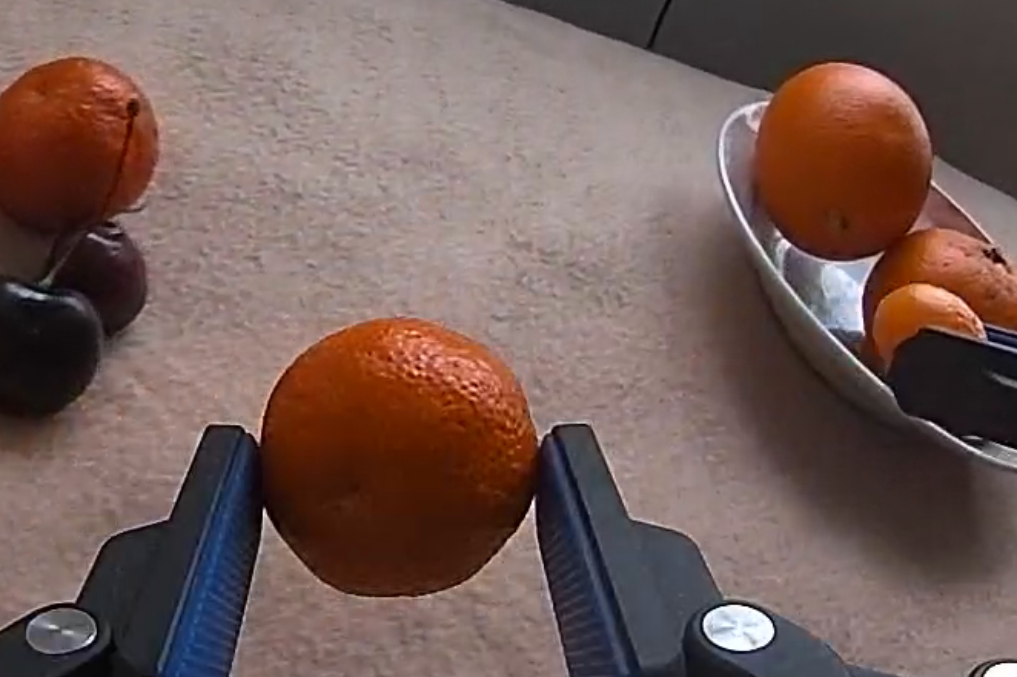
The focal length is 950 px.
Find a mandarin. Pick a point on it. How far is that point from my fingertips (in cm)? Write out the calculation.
Where the fingertips would meet: pixel (397, 455), depth ≈ 13.1 cm
Mandarin: pixel (397, 458), depth ≈ 10.5 cm
Forward = object depth − fingertip depth = 10.5 − 13.1 = -2.6 cm
Right of the fingertips ≈ 0.0 cm
Down from the fingertips ≈ -0.6 cm
Distance = √(forward² + right² + down²) = √((-2.6)² + 0.0² + (-0.6)²) = 2.7 cm
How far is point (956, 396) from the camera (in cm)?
16.1
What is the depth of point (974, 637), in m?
0.21
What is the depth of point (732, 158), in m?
0.31
